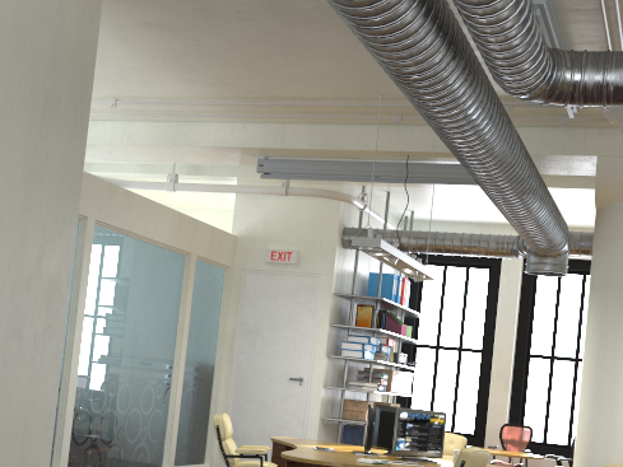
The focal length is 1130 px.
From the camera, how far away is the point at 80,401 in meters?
12.6

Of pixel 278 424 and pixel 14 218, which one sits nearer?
pixel 14 218

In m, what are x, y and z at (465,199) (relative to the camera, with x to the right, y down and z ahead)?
(2.28, -0.50, 17.25)

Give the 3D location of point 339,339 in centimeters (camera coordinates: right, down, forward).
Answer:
(40, 157, 1670)

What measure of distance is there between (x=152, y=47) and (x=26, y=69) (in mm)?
2490

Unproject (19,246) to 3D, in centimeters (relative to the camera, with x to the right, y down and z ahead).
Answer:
(-219, 9, 834)

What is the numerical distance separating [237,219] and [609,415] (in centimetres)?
670

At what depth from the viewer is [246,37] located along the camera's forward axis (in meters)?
10.1

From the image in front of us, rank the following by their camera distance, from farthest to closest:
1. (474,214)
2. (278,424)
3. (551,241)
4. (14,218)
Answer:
(474,214), (278,424), (551,241), (14,218)

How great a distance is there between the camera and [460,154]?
8.95 m

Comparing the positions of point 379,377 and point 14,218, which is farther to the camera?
point 379,377

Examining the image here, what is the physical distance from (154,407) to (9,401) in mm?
6283

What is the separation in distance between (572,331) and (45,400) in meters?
18.3

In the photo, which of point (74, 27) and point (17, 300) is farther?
point (74, 27)

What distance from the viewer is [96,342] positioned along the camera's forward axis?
12.9m

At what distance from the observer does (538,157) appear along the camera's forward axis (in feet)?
41.1

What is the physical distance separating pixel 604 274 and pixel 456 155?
3.86 metres

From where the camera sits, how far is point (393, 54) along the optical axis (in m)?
6.42

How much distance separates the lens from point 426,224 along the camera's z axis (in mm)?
19748

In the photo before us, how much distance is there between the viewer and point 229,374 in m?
16.5

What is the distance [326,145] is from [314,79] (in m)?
1.87

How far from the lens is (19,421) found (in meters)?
8.43

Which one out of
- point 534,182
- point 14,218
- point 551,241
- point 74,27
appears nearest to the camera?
point 14,218
